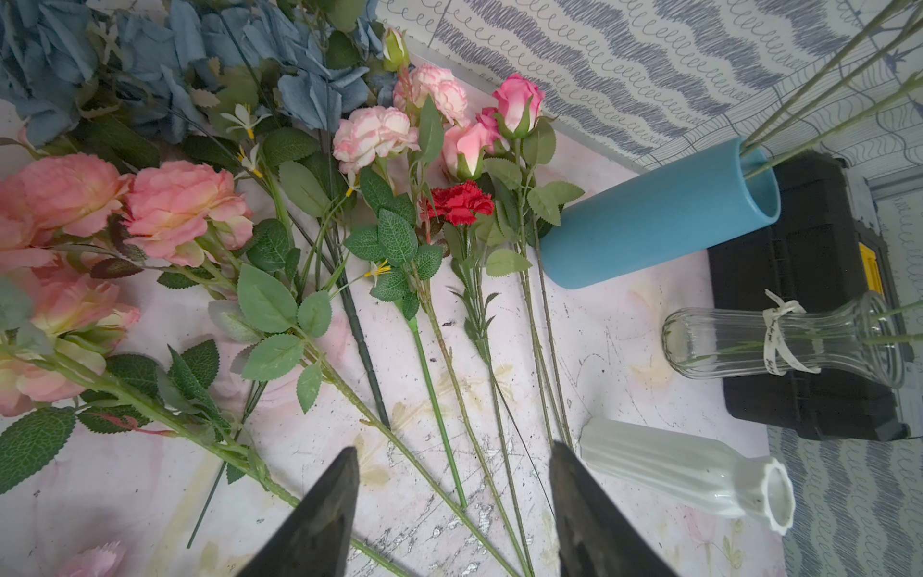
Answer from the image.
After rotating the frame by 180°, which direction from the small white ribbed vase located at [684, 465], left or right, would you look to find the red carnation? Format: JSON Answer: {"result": "right"}
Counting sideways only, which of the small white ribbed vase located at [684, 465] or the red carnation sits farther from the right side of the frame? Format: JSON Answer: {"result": "the red carnation"}
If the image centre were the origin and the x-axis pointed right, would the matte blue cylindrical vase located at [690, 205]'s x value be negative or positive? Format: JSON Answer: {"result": "positive"}
